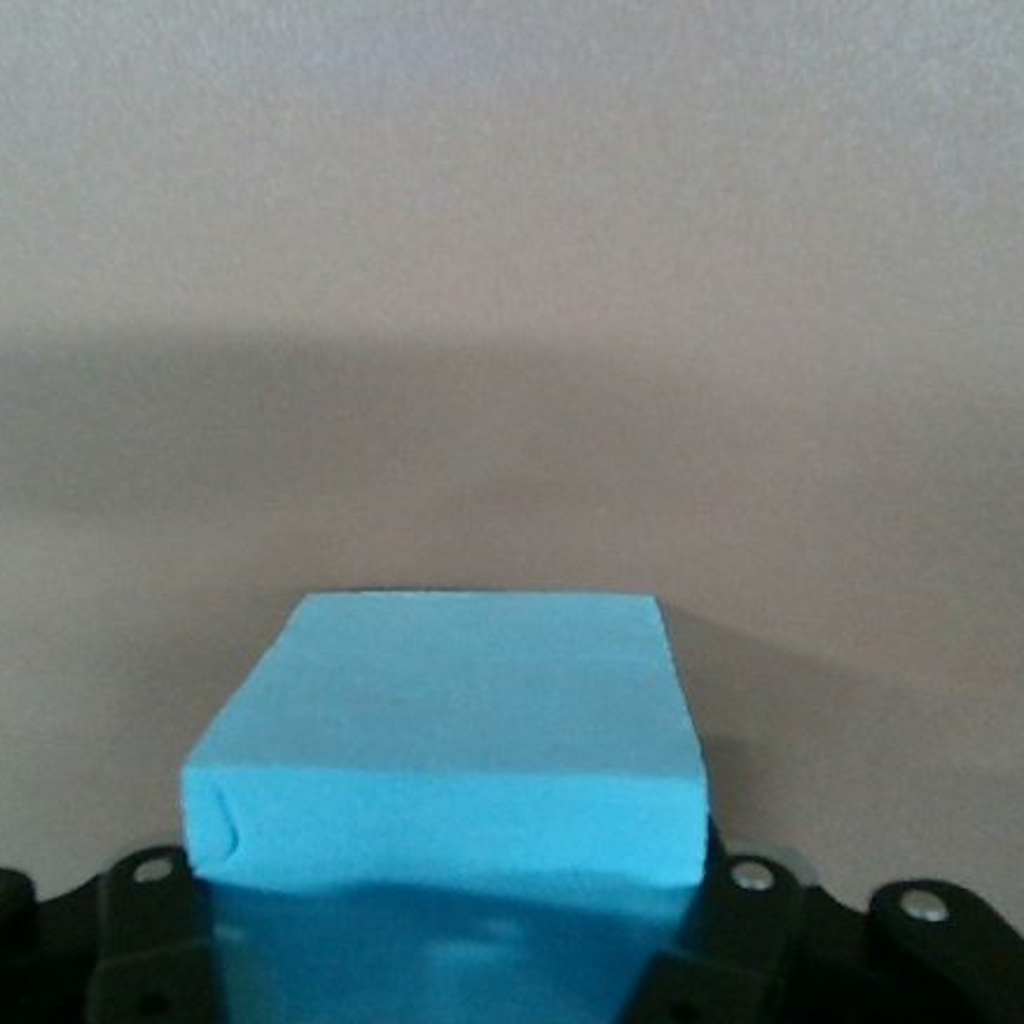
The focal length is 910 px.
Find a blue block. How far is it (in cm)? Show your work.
Location: (450, 779)
Opposite edges: (185, 807), (707, 807)
Size in the image = 707 - 185 = 522 px
True size ≈ 6.1 cm
Depth = focal length × true size / size in the image = 910 × 6.1 / 522 = 10.6 cm
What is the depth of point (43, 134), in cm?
14.6
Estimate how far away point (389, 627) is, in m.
0.144
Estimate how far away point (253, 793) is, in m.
0.105
